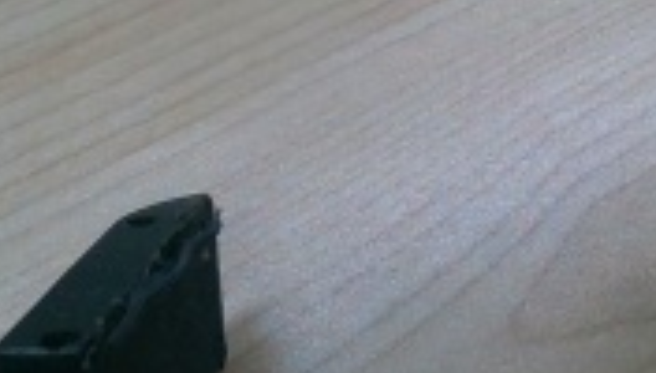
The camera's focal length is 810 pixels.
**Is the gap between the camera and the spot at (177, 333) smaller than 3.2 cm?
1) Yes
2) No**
2) No

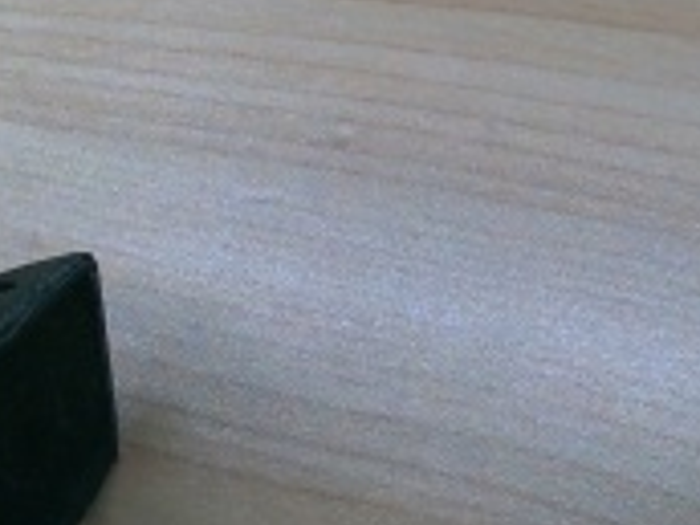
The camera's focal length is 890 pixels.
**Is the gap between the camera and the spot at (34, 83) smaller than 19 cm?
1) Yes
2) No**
1) Yes

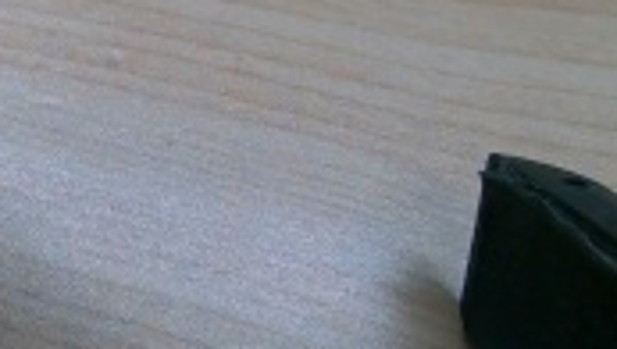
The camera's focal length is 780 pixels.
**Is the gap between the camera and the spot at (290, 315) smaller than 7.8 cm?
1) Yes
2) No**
2) No

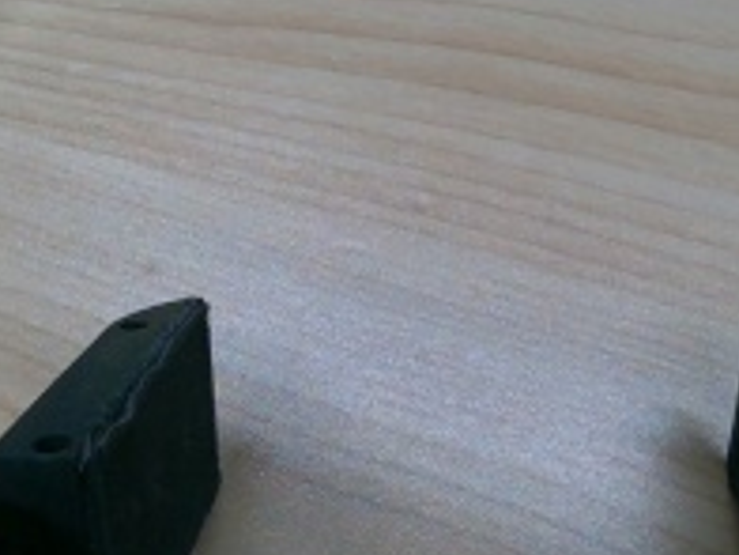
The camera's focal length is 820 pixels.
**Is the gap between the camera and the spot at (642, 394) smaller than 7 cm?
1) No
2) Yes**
1) No

